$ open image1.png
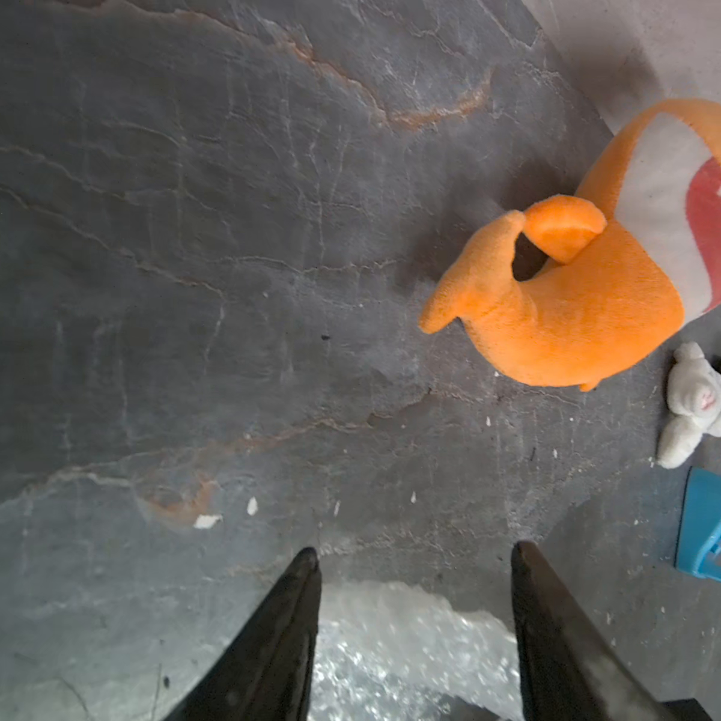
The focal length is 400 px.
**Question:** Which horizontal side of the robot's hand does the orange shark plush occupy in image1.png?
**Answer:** right

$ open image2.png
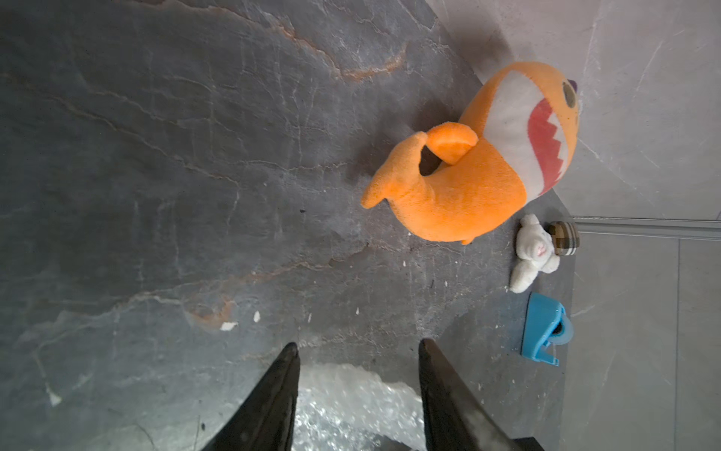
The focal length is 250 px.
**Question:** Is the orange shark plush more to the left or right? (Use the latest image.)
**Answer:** right

